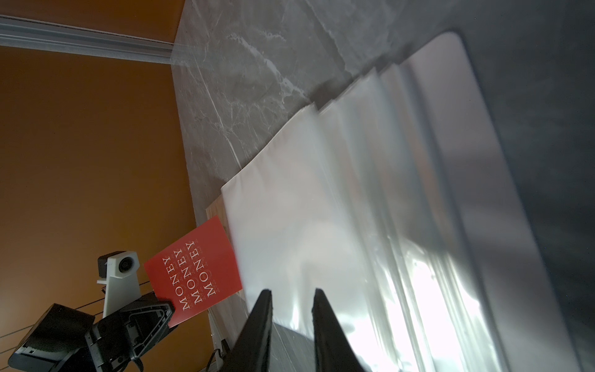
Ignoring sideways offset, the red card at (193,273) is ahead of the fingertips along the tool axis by 5 in.
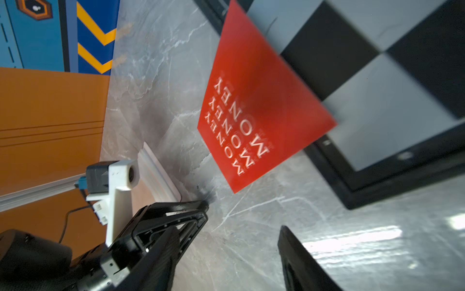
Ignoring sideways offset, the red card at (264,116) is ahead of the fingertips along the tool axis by 2 in.
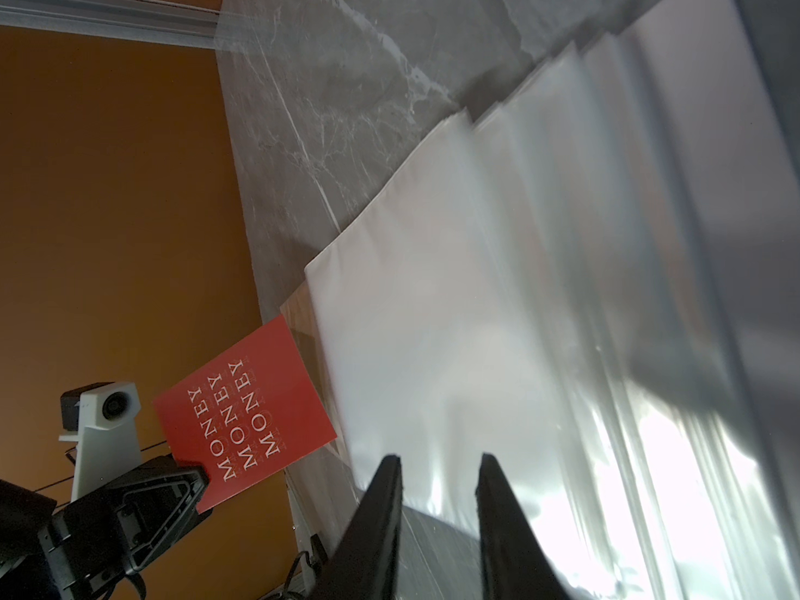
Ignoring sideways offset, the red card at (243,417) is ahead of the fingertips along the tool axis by 5 in.
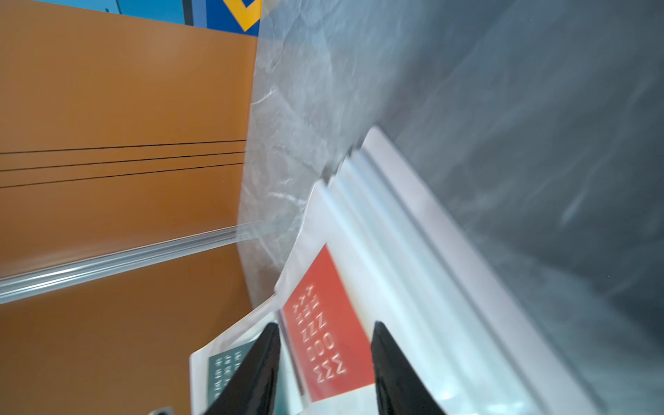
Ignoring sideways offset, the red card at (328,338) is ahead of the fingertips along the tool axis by 3 in.
